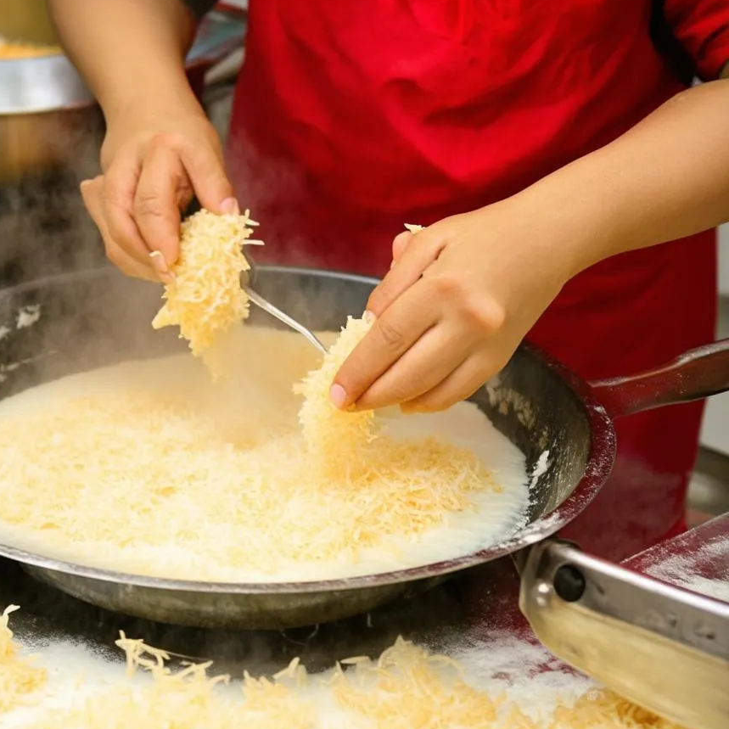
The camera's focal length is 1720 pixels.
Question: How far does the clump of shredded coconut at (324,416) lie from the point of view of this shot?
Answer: Somewhere near 127.6 cm.

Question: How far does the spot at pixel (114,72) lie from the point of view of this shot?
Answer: Somewhere near 142.4 cm.

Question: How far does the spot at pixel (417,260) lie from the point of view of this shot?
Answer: Somewhere near 118.8 cm.

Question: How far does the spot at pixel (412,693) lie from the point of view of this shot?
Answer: Somewhere near 110.5 cm.

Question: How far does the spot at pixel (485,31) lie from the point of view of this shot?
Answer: Somewhere near 137.5 cm.

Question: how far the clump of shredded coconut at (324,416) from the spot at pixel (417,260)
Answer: About 15.3 cm, straight-line.

